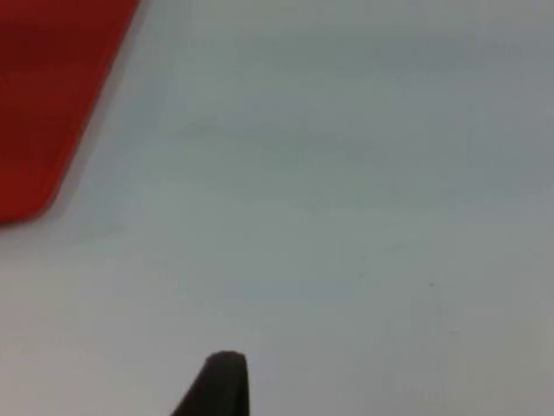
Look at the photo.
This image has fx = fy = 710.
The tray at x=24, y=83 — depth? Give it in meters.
Approx. 0.600 meters
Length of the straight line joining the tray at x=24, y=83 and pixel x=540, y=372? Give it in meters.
Approx. 0.456 meters
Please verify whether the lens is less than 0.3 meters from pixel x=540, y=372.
Nope
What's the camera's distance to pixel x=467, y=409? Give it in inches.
Approx. 15.8 inches
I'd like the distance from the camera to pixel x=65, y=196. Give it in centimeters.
Approx. 51.9 centimeters
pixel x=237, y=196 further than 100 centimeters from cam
Nope
